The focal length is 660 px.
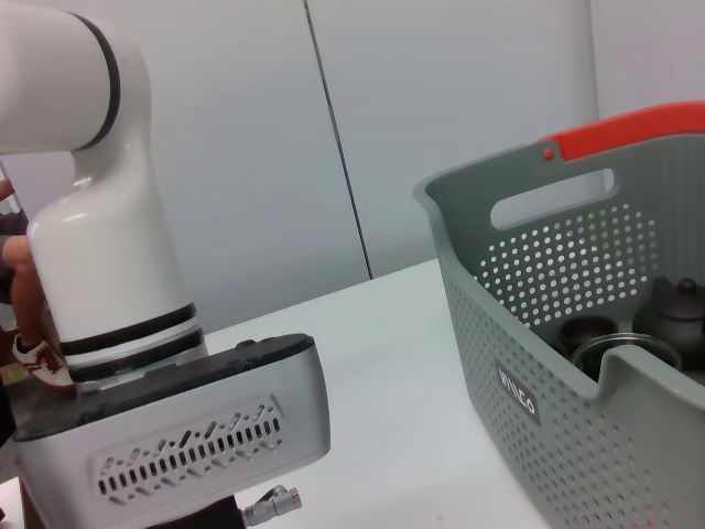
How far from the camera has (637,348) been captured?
264mm

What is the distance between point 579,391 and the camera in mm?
311

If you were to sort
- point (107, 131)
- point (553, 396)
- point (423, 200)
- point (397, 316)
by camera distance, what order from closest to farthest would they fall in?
point (107, 131) < point (553, 396) < point (423, 200) < point (397, 316)

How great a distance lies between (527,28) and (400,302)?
379 millimetres

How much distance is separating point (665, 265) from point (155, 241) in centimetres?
47.5

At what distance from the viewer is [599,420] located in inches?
12.33

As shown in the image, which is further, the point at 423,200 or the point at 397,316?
the point at 397,316

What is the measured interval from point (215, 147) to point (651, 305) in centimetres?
52.0

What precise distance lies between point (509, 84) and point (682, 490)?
2.204 ft

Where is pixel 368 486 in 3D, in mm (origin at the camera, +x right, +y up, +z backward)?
(7, -165, -506)

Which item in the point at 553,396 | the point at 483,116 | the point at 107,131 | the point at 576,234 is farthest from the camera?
the point at 483,116

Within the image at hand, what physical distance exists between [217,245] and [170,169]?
112 mm

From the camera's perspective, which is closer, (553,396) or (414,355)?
(553,396)

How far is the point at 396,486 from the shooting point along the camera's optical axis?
0.50m

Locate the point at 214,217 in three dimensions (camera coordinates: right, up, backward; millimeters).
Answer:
(-183, 65, -846)

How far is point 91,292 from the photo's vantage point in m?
0.28

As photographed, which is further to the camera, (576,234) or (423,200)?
(576,234)

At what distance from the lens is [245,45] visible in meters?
0.78

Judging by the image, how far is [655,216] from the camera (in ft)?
1.92

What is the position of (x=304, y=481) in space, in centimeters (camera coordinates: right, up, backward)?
(-4.3, -16.8, -52.9)

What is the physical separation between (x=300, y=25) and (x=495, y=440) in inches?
20.74

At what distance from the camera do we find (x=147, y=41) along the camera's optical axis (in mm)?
757

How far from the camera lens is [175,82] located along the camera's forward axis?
30.66 inches
